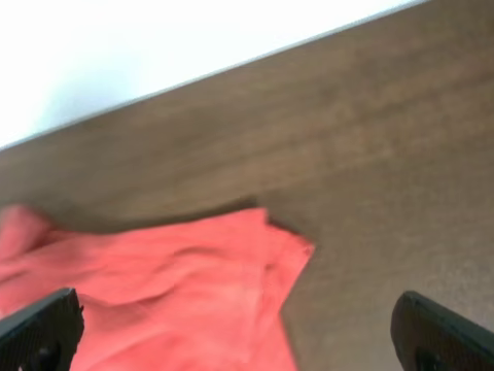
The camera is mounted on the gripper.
Input: Align with the T-shirt located at (168, 289): left or right?
[a] right [b] left
Output: [b] left
Input: Forward distance along the gripper's pointing direction, fingertips to the T-shirt located at (168, 289)?
[a] 96.0 cm [b] 31.0 cm [c] 54.6 cm [d] 17.6 cm
Output: [d] 17.6 cm
